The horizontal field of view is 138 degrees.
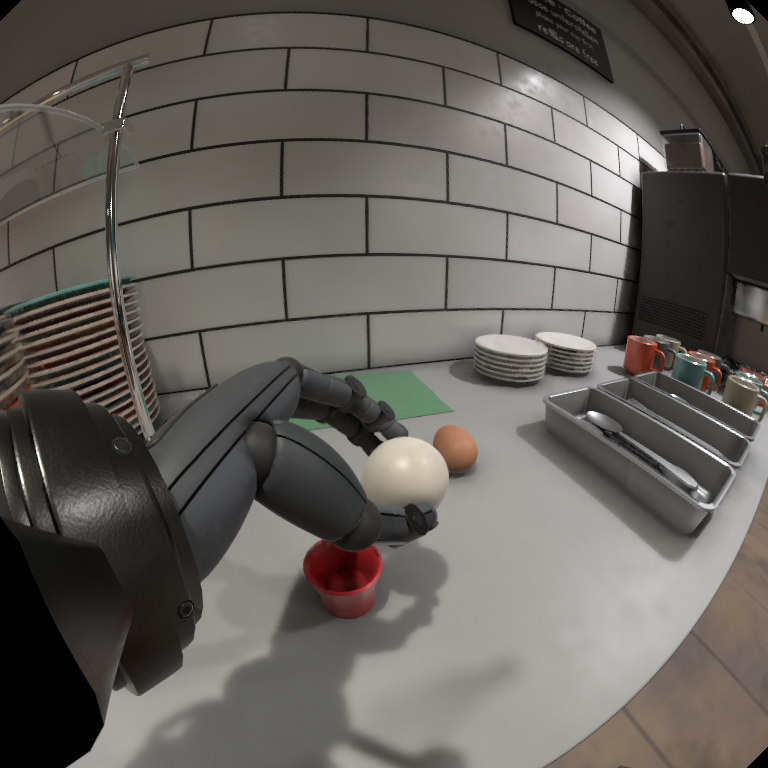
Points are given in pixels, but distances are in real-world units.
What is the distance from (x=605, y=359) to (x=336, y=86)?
854mm

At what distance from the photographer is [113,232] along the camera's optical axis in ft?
0.65

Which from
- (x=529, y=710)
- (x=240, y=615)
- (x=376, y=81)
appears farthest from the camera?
(x=376, y=81)

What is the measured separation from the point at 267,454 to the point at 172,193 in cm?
55.2

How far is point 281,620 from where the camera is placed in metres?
0.16

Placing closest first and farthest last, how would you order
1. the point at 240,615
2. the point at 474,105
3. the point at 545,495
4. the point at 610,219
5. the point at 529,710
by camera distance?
the point at 529,710
the point at 240,615
the point at 545,495
the point at 474,105
the point at 610,219

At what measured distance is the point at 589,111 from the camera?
0.51 m

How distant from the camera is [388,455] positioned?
0.14 meters

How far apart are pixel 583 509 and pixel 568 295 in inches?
24.84

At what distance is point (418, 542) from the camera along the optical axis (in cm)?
23.0

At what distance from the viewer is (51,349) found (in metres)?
0.21

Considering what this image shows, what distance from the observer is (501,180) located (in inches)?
21.09

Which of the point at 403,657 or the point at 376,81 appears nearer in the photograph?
the point at 403,657

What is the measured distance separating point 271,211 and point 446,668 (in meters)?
0.59

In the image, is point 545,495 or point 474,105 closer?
point 545,495

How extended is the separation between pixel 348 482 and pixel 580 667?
0.20 meters

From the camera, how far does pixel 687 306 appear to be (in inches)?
22.78

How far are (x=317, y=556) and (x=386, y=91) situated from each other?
68.5cm

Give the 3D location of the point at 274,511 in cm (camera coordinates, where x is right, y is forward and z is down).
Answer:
(-3.0, 7.8, 3.5)

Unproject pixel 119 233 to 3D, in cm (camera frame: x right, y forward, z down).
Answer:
(-45.1, 36.6, -25.6)

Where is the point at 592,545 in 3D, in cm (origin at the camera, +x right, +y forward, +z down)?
(17.5, 20.4, 13.6)

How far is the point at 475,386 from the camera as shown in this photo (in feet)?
1.72

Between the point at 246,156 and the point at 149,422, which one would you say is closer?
the point at 149,422
